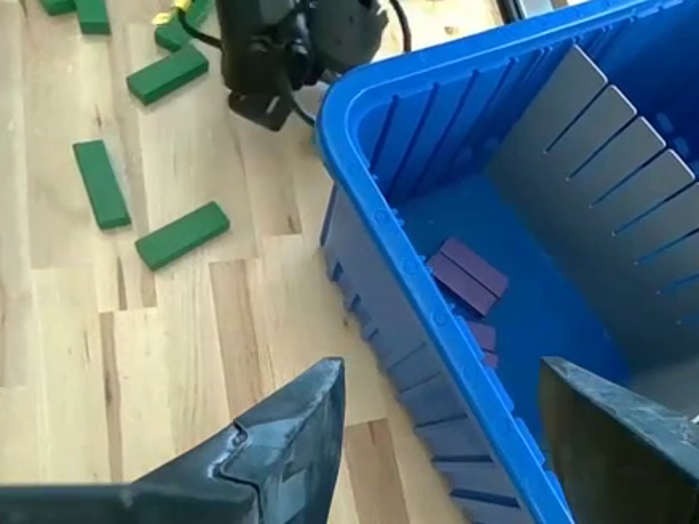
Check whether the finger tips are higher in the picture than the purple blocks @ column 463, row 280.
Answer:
no
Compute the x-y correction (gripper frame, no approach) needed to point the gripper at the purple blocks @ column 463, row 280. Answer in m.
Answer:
right 0.055 m, down 0.115 m
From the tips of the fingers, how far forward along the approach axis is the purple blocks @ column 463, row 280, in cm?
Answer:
roughly 38.1 cm
